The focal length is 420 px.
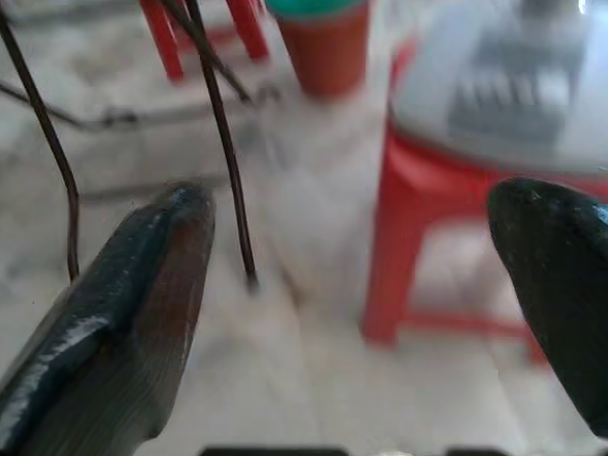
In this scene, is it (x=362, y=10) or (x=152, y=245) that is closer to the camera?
(x=152, y=245)

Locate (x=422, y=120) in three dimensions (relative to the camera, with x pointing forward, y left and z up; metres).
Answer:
(0.417, -0.118, 0.108)

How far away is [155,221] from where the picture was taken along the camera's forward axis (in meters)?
0.07

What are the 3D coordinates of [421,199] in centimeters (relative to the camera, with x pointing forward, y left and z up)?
(43.8, -12.2, 3.0)

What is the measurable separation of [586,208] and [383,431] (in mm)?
770

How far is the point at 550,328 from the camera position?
81 millimetres

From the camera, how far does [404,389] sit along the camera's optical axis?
781 mm

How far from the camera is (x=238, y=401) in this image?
80.1cm

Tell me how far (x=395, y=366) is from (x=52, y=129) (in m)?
0.82

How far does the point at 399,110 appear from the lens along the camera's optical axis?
0.44 m

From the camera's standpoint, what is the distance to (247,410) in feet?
2.59

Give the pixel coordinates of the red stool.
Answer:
[434,221]

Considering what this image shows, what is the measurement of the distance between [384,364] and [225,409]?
0.32 m

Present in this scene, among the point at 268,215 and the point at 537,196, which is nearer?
the point at 537,196

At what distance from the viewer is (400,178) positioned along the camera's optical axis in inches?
17.42

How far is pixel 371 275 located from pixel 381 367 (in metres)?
0.25

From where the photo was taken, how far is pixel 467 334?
817mm
